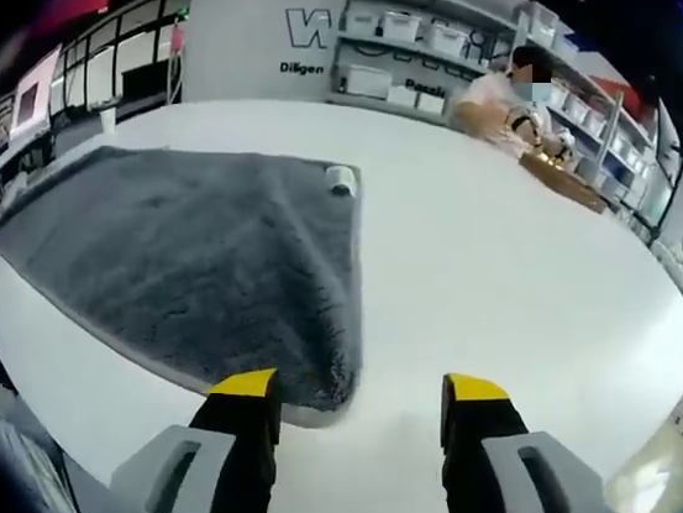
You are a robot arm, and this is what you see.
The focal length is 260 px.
> Of the two, the point at (336, 418) and the point at (504, 279), which one is farther back? Tell me briefly.
The point at (504, 279) is farther.
> Of the two, the point at (437, 288) and the point at (209, 294), which one is farther back? Tell me briefly.
The point at (437, 288) is farther.
> Of the two, the point at (435, 444) and the point at (544, 209), which one is farther back? Tell me briefly.
The point at (544, 209) is farther.
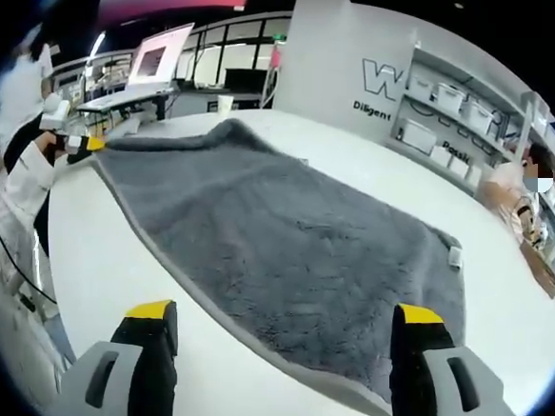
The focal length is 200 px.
> Of the two, the point at (117, 196) and the point at (444, 214), which one is farther back? Tell me briefly.
The point at (444, 214) is farther.
> Of the two, the point at (262, 57) and the point at (248, 164), which one is farther back? Tell me briefly.
The point at (262, 57) is farther.
> Of the two, the point at (244, 285) and the point at (276, 170), which one is farther back? Tell me briefly.
The point at (276, 170) is farther.
